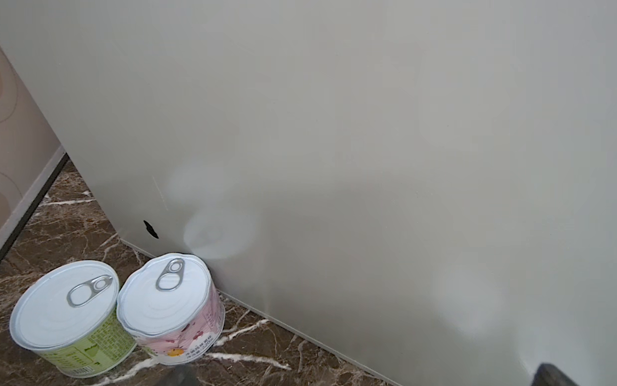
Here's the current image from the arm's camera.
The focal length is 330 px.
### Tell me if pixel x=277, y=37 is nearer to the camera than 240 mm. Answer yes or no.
Yes

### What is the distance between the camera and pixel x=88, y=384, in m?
Roughly 0.331 m.

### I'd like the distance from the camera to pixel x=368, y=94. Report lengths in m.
Roughly 0.135 m from the viewpoint.

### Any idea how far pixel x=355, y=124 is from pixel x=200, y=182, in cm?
It's about 14.1 cm.

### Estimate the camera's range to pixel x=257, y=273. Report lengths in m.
The depth is 0.299 m.

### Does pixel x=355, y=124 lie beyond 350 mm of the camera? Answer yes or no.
No

